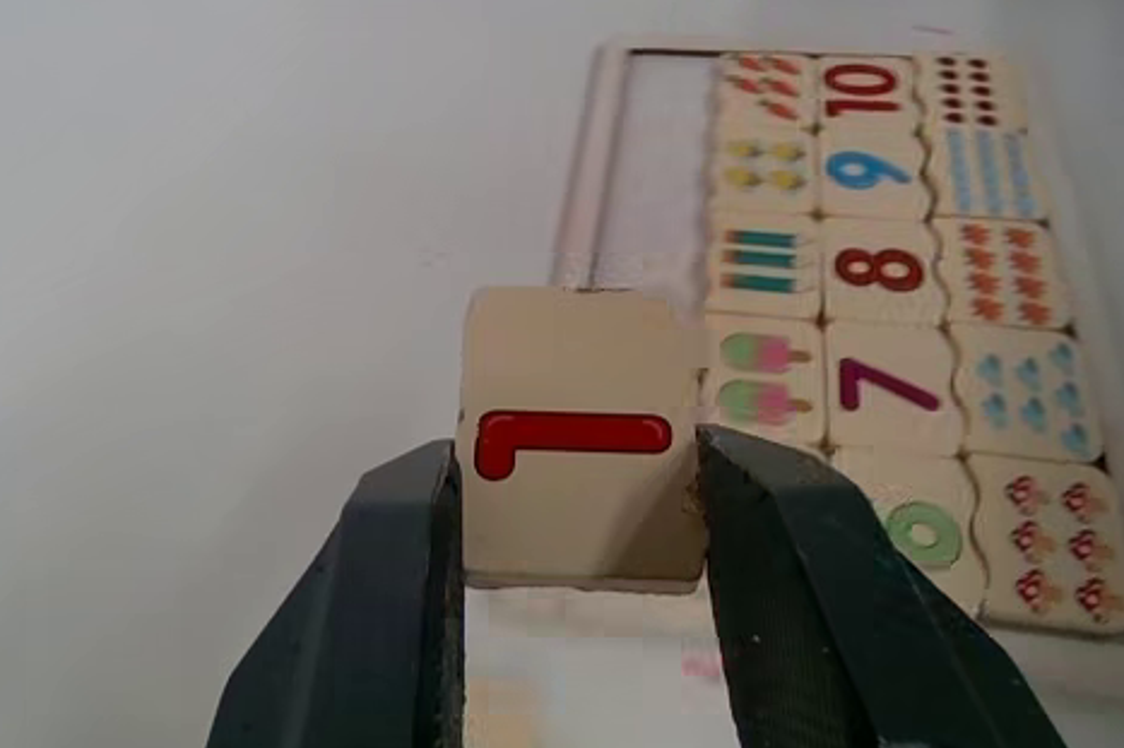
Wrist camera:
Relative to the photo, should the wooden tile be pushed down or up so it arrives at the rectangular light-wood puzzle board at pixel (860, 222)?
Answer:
Up
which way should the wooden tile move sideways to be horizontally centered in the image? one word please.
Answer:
Left
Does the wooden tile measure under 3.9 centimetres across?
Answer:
Yes
